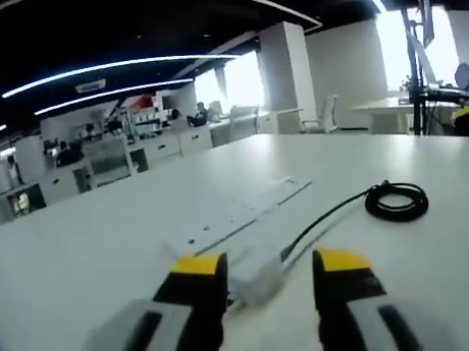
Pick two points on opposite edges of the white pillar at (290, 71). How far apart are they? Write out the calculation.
Physical size ~ 104.8 cm
Edge pixels: (263, 76), (309, 69)
Size in pixels = sqrt((309 - 263)**2 + (76 - 69)**2) = 47 px
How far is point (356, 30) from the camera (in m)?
4.006
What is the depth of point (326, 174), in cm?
44.5
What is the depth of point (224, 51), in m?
5.460
